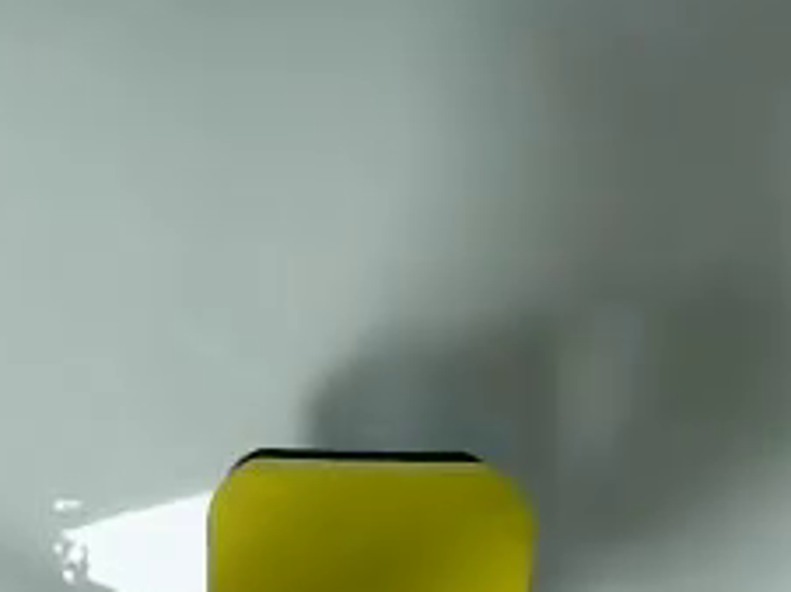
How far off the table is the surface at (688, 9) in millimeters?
About 0 millimetres.
